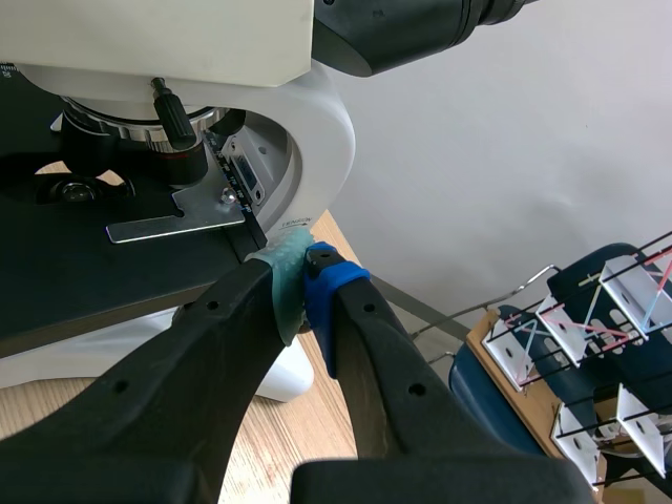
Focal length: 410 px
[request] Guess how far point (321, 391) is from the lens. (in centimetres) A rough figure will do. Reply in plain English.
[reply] Somewhere near 41 centimeters.
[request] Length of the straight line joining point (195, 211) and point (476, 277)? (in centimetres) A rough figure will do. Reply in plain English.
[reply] Straight line: 133 centimeters.
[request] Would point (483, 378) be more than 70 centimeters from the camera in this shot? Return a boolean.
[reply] true
